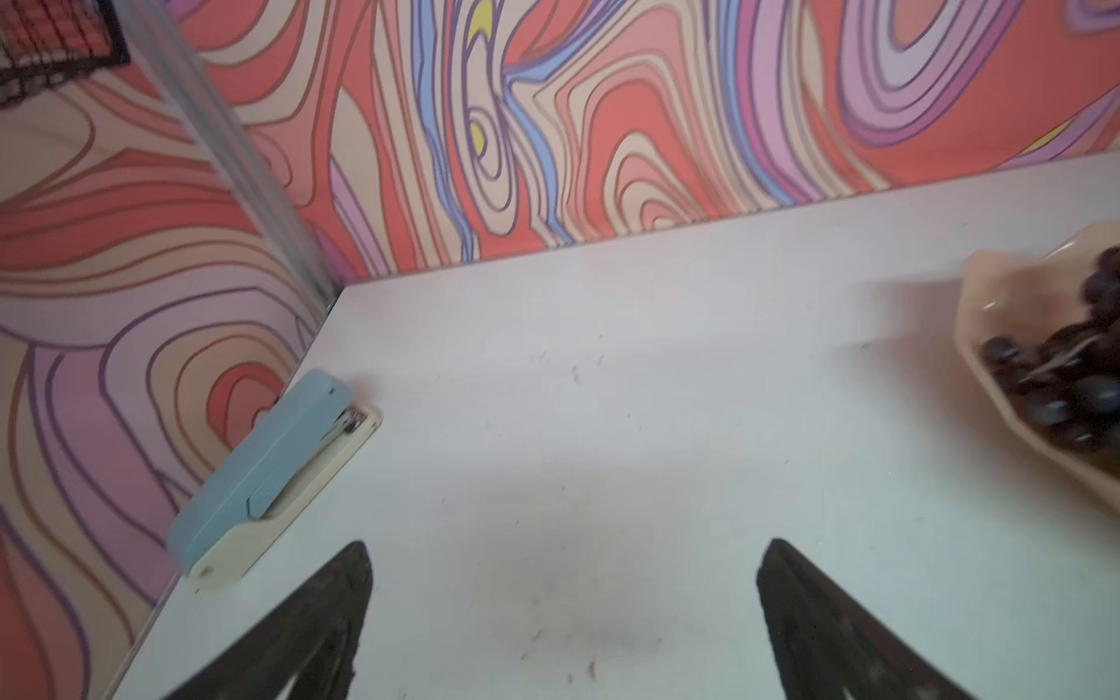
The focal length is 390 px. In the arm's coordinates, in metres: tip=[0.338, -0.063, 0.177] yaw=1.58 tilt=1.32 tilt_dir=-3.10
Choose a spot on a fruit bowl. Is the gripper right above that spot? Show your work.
Fruit bowl: pixel (1021, 297)
Going straight down, the gripper lands: below the image
Offset right in the image ≈ 0.328 m
Offset up in the image ≈ 0.197 m
Image right, in the arm's axes = (cos(yaw), sin(yaw)) = (cos(1.58), sin(1.58)) = (-0.009, 1.000)
Image up, in the arm's axes = (-sin(yaw), cos(yaw)) = (-1.000, -0.009)
Move = offset right × image right + offset up × image up = 0.328 × (-0.009, 1.000) + 0.197 × (-1.000, -0.009) = (-0.200, 0.326) m
Target = tip + move = (0.338, -0.063) + (-0.200, 0.326) = (0.138, 0.263) m
Length of the move = √((-0.200)² + 0.326²) = 0.382 m
Lined up (within 0.02 m)? 0.382 ≥ 0.02, so no
